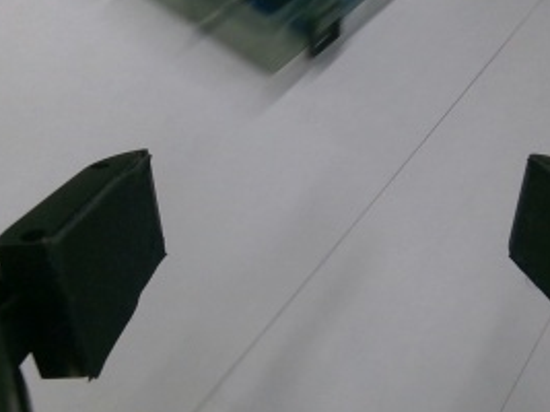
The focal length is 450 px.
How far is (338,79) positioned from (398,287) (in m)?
0.125

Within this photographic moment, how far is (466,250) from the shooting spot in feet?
0.655

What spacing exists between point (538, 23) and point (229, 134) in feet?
0.681

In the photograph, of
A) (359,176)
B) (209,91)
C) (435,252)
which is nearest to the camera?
(435,252)

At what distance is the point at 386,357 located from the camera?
7.00 inches

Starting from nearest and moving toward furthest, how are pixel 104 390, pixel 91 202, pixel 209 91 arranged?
pixel 91 202 → pixel 104 390 → pixel 209 91

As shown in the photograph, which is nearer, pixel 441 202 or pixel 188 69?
pixel 441 202

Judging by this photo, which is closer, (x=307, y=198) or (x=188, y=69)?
(x=307, y=198)

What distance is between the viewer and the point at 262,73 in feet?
0.849

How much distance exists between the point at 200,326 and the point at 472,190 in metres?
0.144

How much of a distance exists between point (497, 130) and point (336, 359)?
0.150 metres

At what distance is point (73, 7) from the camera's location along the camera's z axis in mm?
293

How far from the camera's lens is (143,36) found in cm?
27.8

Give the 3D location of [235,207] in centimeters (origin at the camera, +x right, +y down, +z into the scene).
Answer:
(-1.8, 0.1, 21.6)

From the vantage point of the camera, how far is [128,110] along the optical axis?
24.9 centimetres

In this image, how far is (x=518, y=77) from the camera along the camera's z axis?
251 millimetres

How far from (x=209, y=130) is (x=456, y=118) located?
13.3cm

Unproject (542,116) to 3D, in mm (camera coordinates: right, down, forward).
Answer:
(148, -49, 237)

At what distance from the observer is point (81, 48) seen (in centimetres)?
27.4

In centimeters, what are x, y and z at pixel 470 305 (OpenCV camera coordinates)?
(8.5, 4.3, 18.6)

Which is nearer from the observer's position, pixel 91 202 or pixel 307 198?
pixel 91 202

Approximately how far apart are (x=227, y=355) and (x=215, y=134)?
11.4 centimetres

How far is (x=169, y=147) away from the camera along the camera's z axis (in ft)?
0.773
